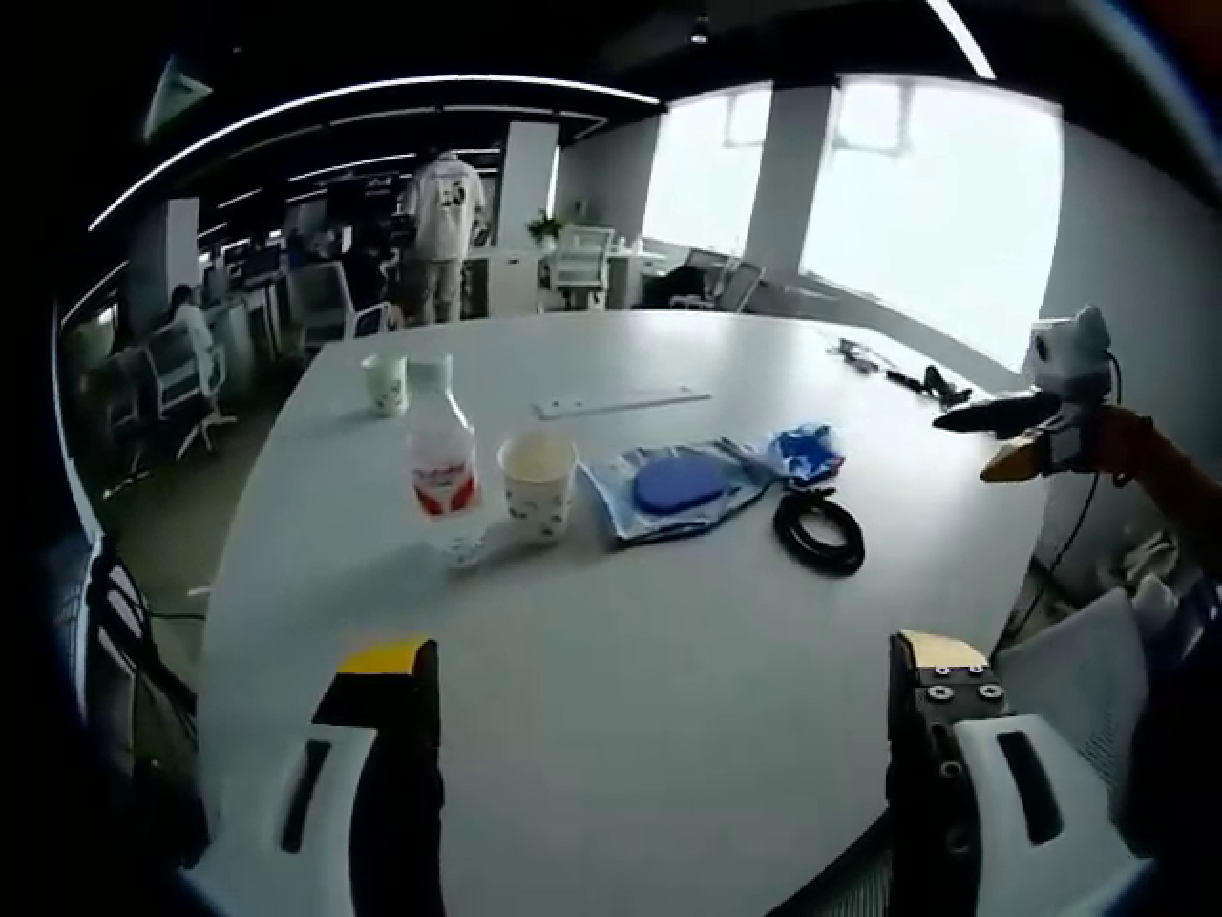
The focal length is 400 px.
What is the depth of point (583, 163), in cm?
480.4
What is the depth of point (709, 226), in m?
3.29
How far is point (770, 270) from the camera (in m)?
2.83
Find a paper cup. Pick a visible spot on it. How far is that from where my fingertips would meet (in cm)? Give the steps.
Where the fingertips would meet: pixel (643, 628), depth: about 12.4 cm
Paper cup: pixel (537, 459), depth: about 34.7 cm
Ahead = object depth - fingertip depth = 34.7 - 12.4 = 22.3 cm
Right of the fingertips: about -9.8 cm
Down from the fingertips: about -6.2 cm
Straight-line distance = sqrt(ahead^2 + right^2 + down^2) = sqrt(22.3^2 + (-9.8)^2 + (-6.2)^2) = 25.1 cm
